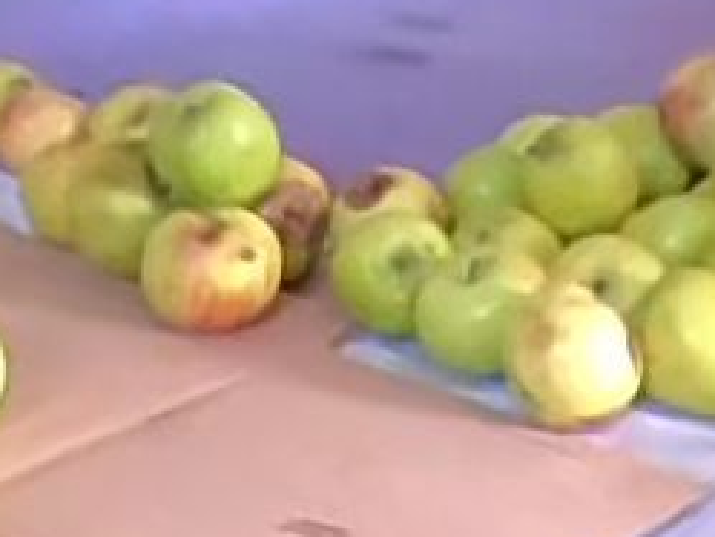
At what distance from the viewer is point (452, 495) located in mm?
669

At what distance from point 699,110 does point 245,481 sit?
0.355m

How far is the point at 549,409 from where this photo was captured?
0.715 m

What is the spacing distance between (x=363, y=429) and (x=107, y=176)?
221 millimetres

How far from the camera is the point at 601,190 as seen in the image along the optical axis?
84.4cm

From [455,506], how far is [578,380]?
0.083m

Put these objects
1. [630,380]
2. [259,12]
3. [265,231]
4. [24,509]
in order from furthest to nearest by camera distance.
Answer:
[259,12]
[265,231]
[630,380]
[24,509]

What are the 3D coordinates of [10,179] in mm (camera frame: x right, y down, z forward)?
(-190, -49, 993)

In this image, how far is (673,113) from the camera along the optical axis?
2.931 feet

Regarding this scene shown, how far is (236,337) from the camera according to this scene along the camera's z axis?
2.612 feet

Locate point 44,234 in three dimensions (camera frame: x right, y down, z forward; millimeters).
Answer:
(-157, -17, 909)

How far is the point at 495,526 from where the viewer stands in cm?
65.2

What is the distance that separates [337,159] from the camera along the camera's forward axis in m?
1.420

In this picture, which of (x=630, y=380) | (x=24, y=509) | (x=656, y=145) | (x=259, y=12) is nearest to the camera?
(x=24, y=509)

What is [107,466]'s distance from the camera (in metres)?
0.664

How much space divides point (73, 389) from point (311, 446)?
110 millimetres

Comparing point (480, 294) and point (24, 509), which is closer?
point (24, 509)

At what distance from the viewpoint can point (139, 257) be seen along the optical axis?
85.1 centimetres

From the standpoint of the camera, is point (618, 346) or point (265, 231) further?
point (265, 231)

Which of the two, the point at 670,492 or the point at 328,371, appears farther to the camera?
the point at 328,371

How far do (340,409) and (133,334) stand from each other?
115mm

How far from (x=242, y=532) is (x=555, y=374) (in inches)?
6.04

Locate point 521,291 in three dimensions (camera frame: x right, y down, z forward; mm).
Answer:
(73, 10, 769)
